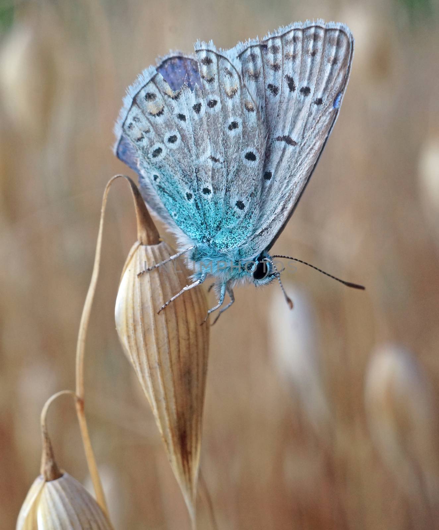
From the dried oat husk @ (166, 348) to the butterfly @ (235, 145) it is 1.8 centimeters.
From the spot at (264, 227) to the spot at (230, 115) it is 0.9 centimeters.
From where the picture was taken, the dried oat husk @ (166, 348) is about 5.0 centimeters away.
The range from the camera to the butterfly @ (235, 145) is 6.0 centimeters.
